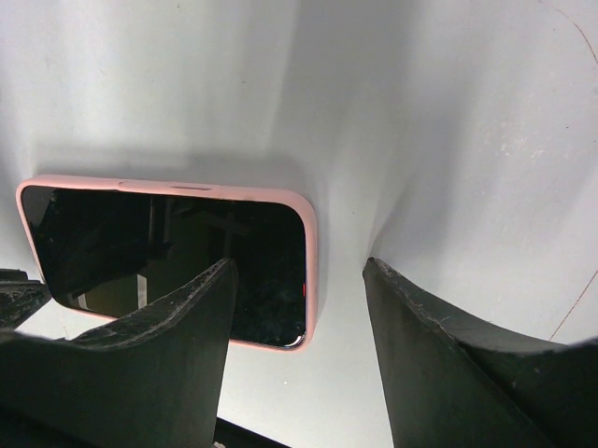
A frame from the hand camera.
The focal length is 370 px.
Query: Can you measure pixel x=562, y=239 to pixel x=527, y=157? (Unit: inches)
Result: ~1.3 inches
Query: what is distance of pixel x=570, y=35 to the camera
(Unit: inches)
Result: ~4.2 inches
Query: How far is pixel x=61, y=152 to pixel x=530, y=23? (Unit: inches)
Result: ~8.0 inches
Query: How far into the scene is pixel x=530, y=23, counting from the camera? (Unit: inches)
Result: ~4.3 inches
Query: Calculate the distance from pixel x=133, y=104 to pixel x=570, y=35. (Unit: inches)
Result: ~6.4 inches
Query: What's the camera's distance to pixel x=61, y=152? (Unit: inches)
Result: ~7.1 inches
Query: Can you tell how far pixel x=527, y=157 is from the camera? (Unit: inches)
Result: ~4.8 inches
